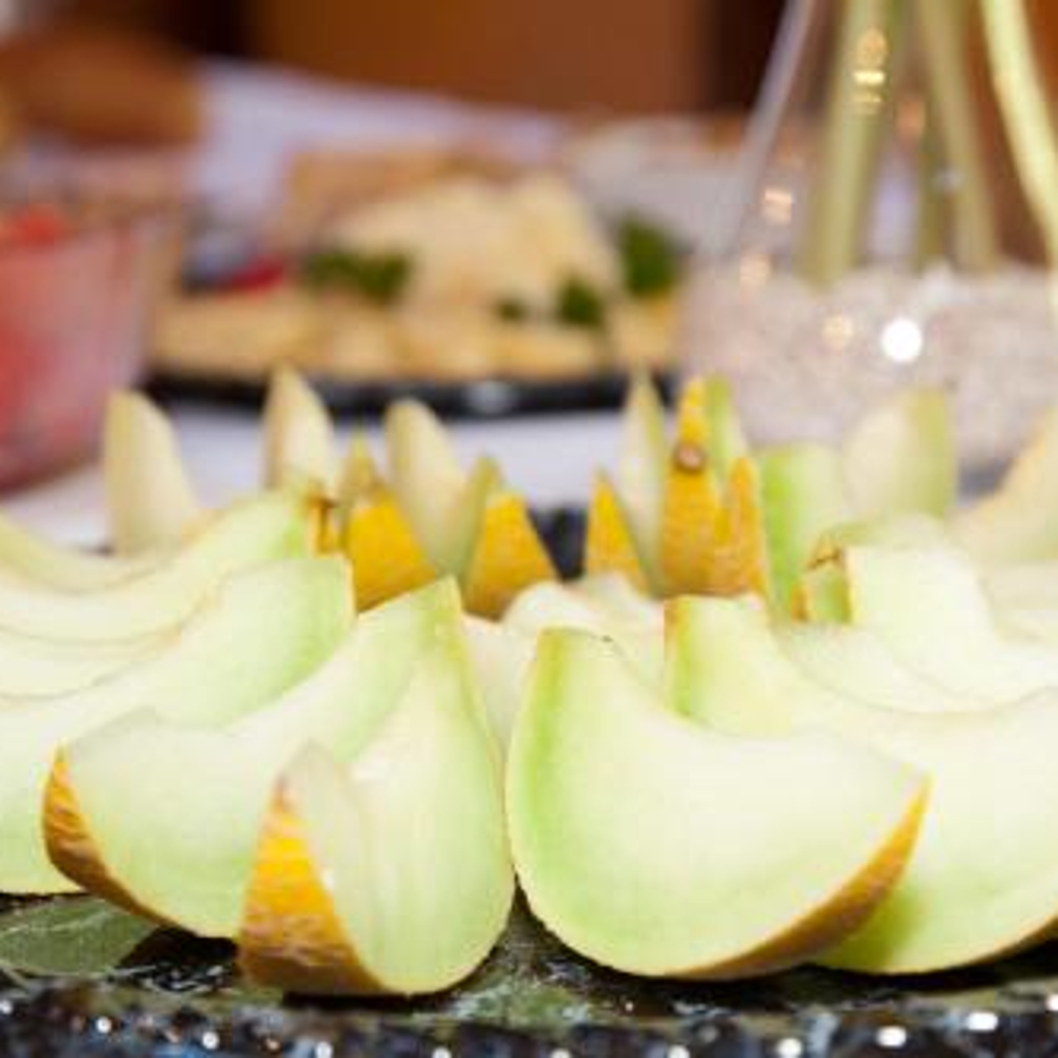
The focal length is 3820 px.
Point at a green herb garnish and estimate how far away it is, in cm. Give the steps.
Location: (357, 274)
Edge pixels: (303, 265), (408, 278)
Size in the image = sqrt((408 - 303)^2 + (278 - 265)^2) = 106 px
Actual size: about 4.9 cm
Depth = focal length * actual size / size in the image = 3820 * 4.9 / 106 = 176.6 cm
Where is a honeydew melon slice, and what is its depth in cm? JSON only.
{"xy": [7, 745], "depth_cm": 99.5}
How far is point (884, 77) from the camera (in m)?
1.418
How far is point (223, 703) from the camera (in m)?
1.002
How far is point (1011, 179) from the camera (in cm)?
145.6
